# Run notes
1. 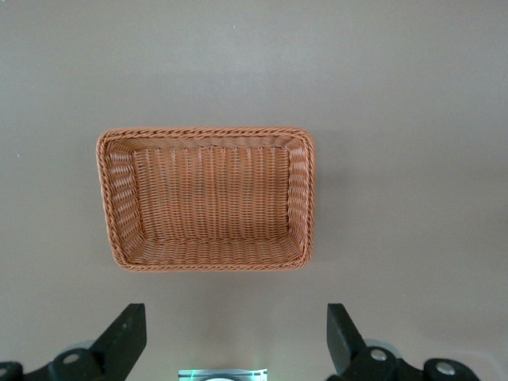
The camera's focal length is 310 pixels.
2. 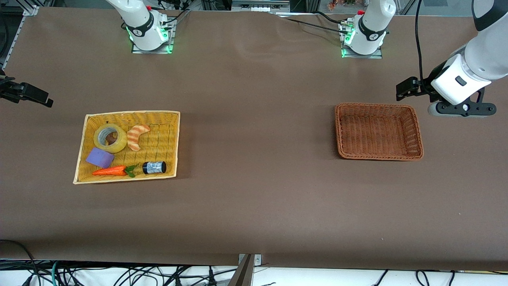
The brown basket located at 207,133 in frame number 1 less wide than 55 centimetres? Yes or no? Yes
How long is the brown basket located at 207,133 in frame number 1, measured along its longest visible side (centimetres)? 34.4
